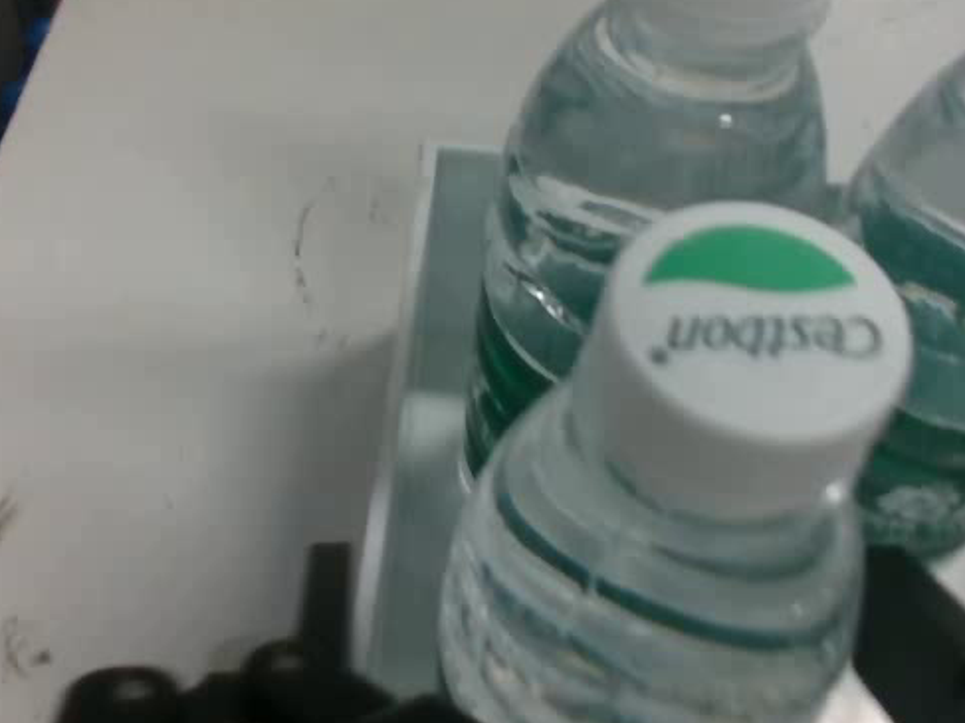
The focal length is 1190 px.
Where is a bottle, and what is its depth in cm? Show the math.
Position in the image: (678, 98)
Endpoints: (504, 164), (819, 201)
Size in the image = √((819 - 504)² + (201 - 164)²) = 317 px
Real size ≈ 5.5 cm
Distance = focal length · real size / size in the image = 1190 · 5.5 / 317 = 20.6 cm
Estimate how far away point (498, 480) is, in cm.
16.4
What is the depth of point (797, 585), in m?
0.147
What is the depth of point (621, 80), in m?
0.193
